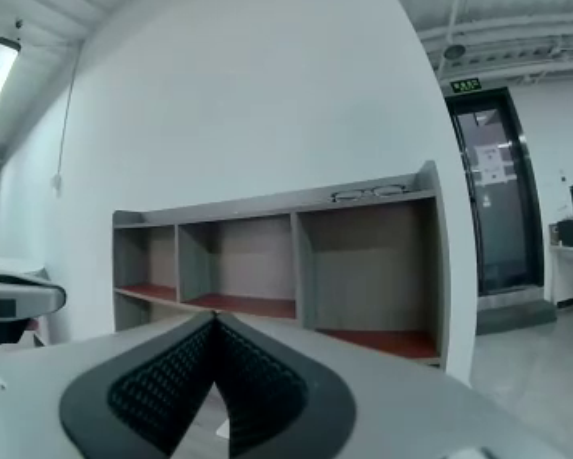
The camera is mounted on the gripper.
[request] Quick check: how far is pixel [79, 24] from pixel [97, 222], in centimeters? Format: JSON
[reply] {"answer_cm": 172.1}
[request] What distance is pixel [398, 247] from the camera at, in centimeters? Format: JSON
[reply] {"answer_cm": 52.2}
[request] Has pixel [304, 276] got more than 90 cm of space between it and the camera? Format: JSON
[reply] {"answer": false}
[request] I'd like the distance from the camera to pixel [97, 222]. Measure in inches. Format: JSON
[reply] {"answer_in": 35.7}
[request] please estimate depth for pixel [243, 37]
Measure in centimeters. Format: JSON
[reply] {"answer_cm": 63.7}
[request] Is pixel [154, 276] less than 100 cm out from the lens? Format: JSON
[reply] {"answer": true}
